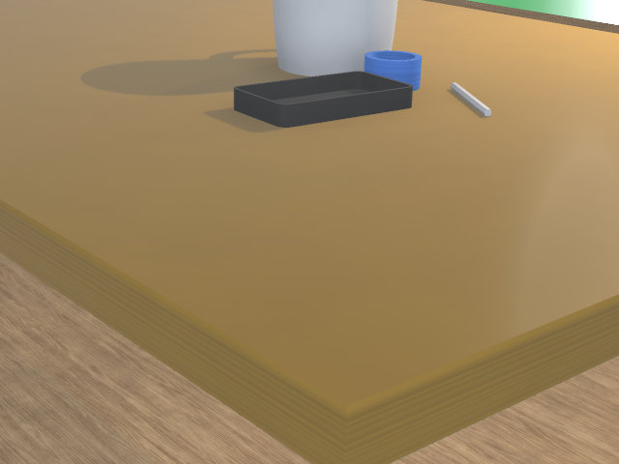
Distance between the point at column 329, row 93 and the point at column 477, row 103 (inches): 4.1
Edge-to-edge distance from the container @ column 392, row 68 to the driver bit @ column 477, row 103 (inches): 0.9
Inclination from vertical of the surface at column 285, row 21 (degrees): 4
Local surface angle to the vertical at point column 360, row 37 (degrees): 4
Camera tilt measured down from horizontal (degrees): 20
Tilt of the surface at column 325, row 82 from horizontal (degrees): 90
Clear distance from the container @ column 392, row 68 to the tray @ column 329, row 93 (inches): 0.4
